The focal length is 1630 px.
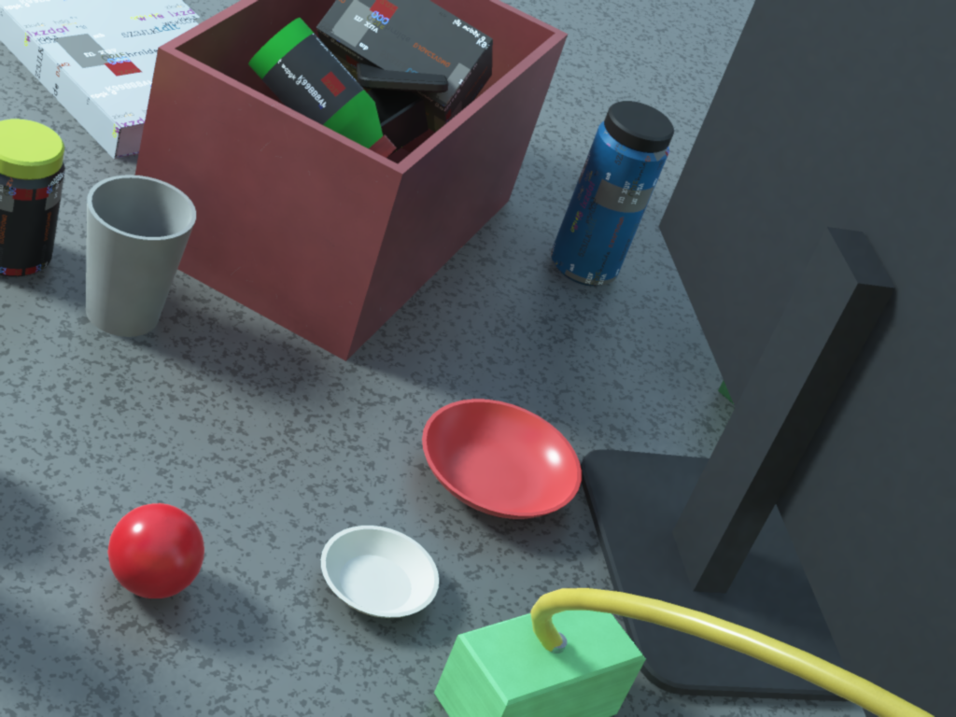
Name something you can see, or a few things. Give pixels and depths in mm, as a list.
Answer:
- monitor [826, 373]: 990 mm
- jar [612, 192]: 1308 mm

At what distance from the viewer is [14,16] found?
4.544 ft

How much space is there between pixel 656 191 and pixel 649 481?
1.386ft

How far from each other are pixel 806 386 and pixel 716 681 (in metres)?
0.204

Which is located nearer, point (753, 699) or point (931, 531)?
point (931, 531)

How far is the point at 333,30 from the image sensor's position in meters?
1.264

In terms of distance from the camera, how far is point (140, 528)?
952mm

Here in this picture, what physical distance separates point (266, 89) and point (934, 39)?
588mm

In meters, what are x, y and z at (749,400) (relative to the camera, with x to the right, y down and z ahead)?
(0.176, 0.027, 1.058)

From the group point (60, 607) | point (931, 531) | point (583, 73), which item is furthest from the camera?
point (583, 73)

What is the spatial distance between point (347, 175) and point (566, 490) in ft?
0.876

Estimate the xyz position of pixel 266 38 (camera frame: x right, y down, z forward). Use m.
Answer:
(-0.167, -0.252, 1.283)

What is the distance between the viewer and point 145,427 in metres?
1.095

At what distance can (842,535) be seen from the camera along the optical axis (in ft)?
3.225

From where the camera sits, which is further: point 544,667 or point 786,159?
point 786,159

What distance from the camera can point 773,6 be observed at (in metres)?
1.139

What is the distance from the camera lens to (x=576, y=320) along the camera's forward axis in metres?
1.329

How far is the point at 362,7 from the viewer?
4.162ft
